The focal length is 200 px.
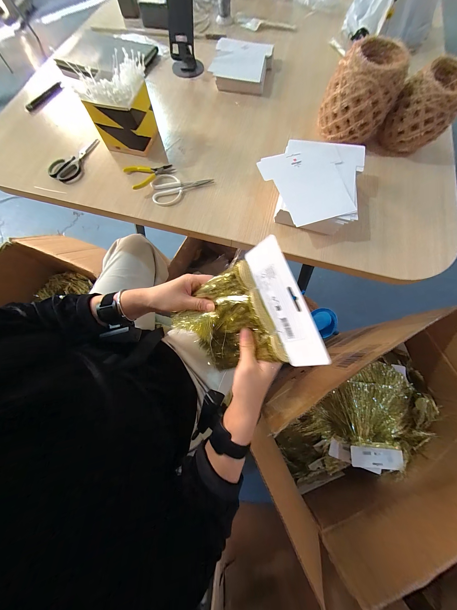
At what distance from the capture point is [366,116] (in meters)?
0.438

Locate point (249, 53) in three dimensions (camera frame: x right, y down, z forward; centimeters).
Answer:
(6.0, -71.6, 55.9)

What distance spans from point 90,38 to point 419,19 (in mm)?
1039

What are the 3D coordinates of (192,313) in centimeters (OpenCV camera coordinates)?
(-6.6, 1.5, 35.5)

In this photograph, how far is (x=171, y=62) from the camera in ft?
1.991

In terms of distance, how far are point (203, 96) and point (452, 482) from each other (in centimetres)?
126.4

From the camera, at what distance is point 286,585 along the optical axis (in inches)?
20.99

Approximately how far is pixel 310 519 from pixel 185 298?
67.3 cm

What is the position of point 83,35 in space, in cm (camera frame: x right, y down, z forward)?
(-47.1, -87.9, 63.8)

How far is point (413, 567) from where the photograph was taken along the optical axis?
39.8 centimetres

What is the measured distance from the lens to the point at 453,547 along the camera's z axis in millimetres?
403

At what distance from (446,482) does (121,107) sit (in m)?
1.176

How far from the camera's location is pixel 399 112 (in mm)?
447

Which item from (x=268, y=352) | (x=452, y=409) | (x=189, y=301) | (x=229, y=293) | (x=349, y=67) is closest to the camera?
(x=268, y=352)

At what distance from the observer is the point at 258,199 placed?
46.1 centimetres

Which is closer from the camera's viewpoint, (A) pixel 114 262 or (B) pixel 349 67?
(B) pixel 349 67

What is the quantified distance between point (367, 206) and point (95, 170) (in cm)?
66.4

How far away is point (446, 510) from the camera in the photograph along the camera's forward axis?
1.519 ft

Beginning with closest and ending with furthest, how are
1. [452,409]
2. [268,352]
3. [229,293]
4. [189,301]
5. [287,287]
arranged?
[287,287], [268,352], [229,293], [189,301], [452,409]

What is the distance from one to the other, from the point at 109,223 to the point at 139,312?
4.207 feet

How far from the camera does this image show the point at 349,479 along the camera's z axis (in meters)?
0.636

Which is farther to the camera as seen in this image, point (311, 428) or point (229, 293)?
point (311, 428)

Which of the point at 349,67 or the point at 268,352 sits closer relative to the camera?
the point at 268,352
